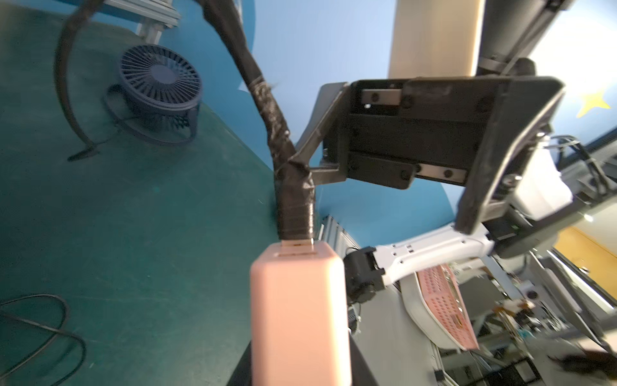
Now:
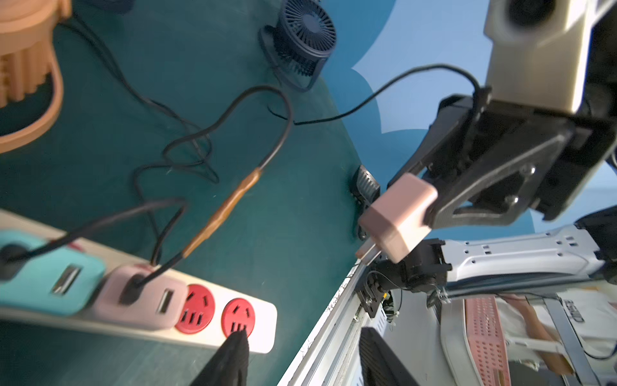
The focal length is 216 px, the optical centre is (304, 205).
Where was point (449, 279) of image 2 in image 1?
[385, 283]
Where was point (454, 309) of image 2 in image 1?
[409, 279]
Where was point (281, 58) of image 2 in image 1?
[145, 118]
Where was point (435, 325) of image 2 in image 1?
[398, 297]
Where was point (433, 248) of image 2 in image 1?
[367, 256]
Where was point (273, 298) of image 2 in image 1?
out of view
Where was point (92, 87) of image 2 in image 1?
out of view
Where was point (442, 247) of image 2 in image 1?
[374, 253]
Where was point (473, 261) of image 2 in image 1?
[401, 262]
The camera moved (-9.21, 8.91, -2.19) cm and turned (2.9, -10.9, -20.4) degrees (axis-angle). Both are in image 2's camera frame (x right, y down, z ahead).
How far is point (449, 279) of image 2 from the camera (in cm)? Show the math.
In image 1: (385, 283)
Lens distortion: small
Corrected for the turn = (385, 283) rotated by (-2.9, 10.9, 20.4) degrees = (398, 336)
Shift in y = 336 - 279 = 57 px
Pixels from centre = 336 - 205 = 131 px
Depth = (focal length × move down - pixels from centre × move ahead) / shift = (216 × 8.91 - 131 × (-2.19)) / 57 = (1924.56 - (-286.89)) / 57 = 2211.45 / 57 = 38.8 cm
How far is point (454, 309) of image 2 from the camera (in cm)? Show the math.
In image 1: (409, 279)
Lens distortion: small, but non-square pixels can throw off triangulation
Depth by eye ≈ 67.7 cm
